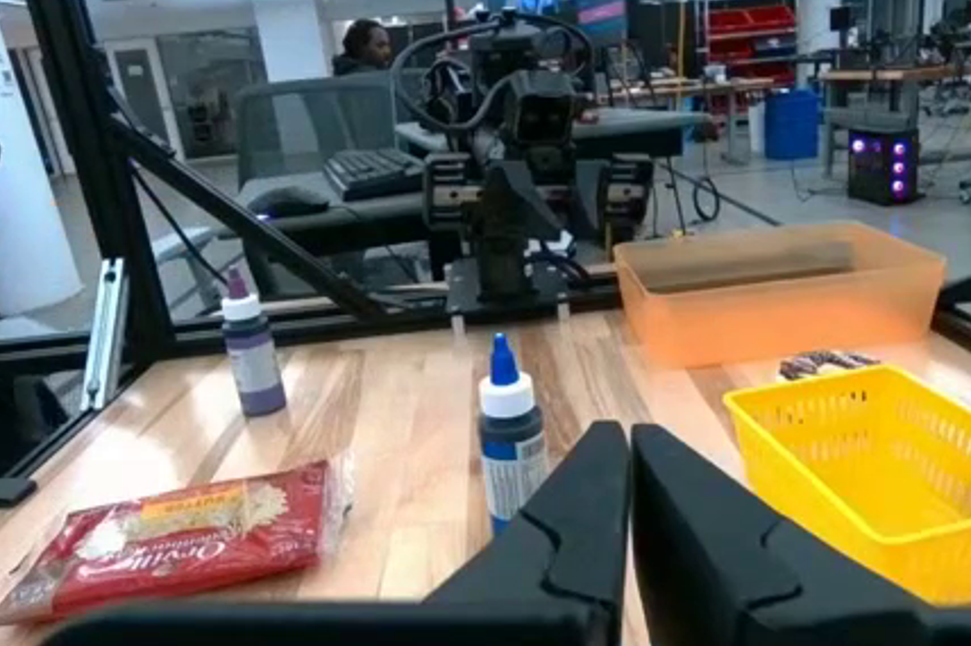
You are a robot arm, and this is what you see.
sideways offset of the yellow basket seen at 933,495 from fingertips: right 20 cm
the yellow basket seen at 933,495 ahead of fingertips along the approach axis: 25 cm
